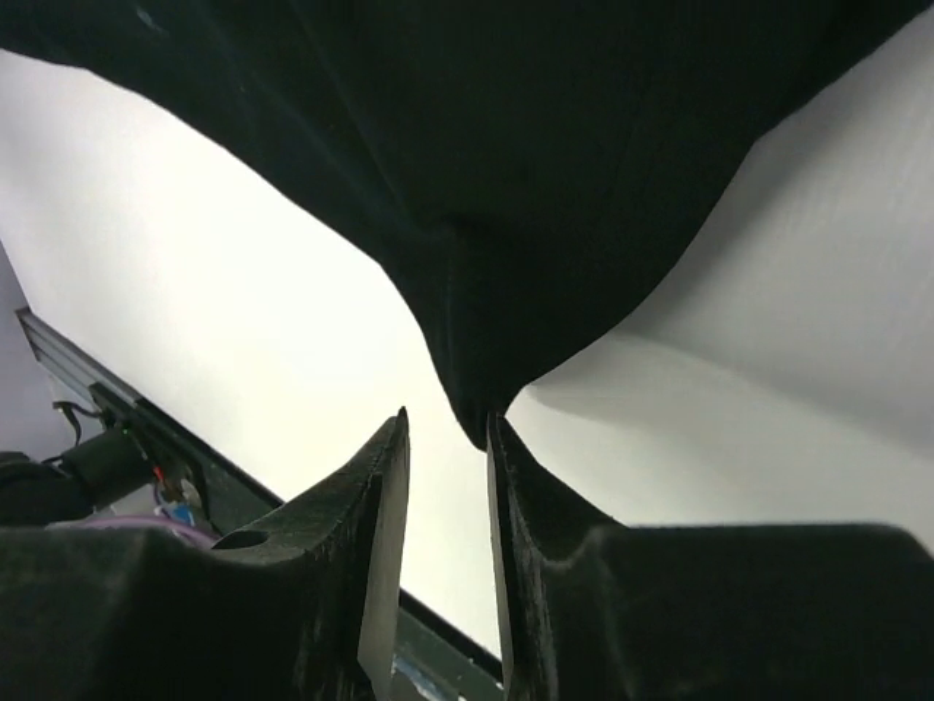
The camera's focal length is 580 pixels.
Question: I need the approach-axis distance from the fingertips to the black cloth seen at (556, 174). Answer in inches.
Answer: 2.0 in

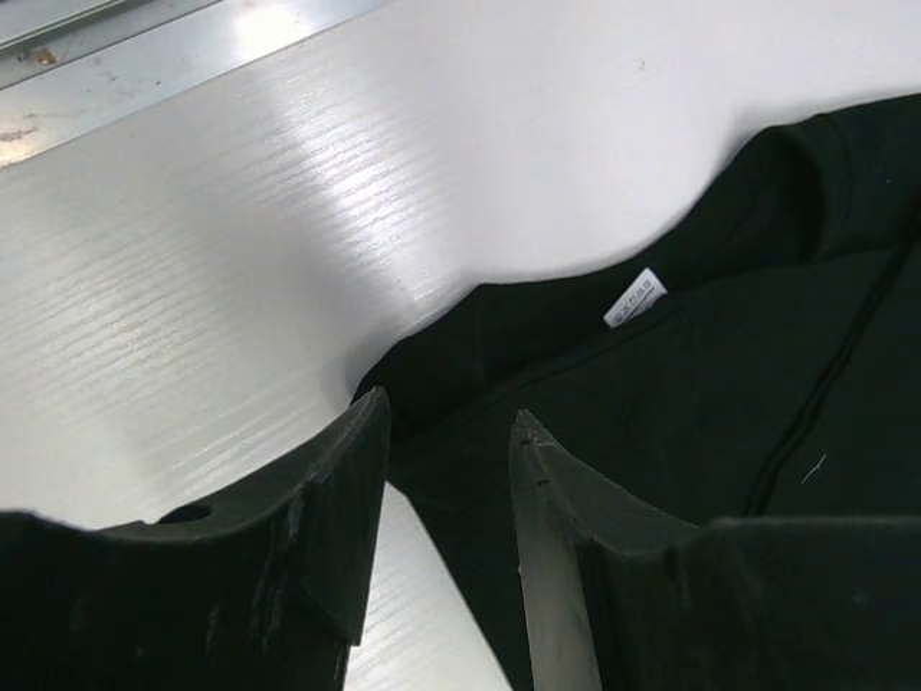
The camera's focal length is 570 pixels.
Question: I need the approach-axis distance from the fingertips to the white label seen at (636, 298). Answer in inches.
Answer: 2.6 in

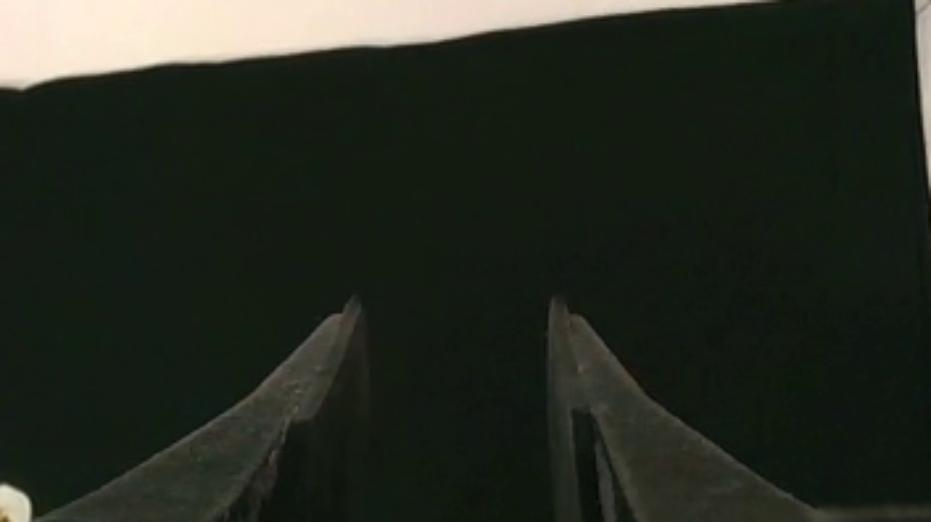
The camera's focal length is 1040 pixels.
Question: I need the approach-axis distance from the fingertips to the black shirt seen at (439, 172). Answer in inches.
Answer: 5.3 in

